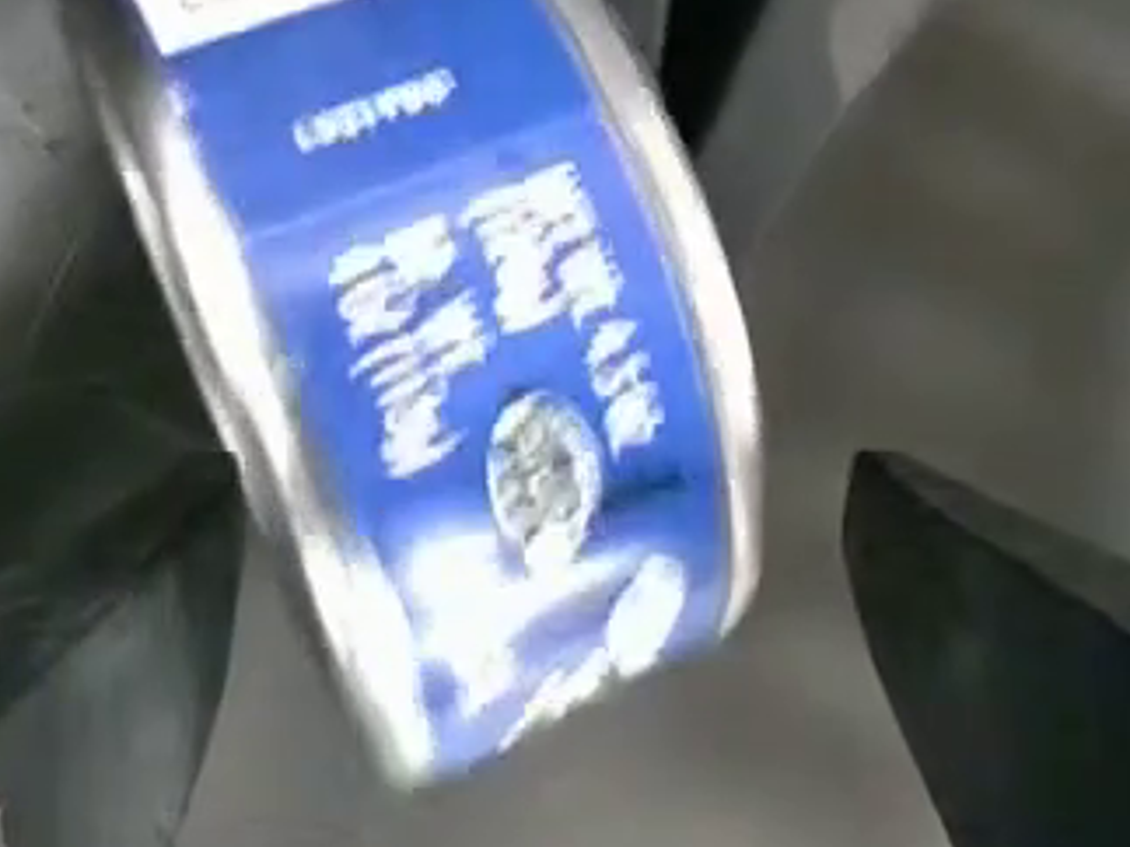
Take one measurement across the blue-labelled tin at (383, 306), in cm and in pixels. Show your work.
Real span ≈ 3.5 cm
Edge pixels: (202, 377), (694, 185)
Apparent span = √((694 - 202)² + (377 - 185)²) = 528 px
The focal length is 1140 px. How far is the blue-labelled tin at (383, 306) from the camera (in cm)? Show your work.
Distance from the camera = focal length · real span / apparent span = 1140 · 3.5 / 528 = 7.6 cm
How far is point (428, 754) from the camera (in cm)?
8.2
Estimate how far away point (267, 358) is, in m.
0.072
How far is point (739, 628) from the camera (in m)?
0.179
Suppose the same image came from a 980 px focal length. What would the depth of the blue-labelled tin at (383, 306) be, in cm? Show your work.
Distance from the camera = focal length · real span / apparent span = 980 · 3.5 / 528 = 6.5 cm
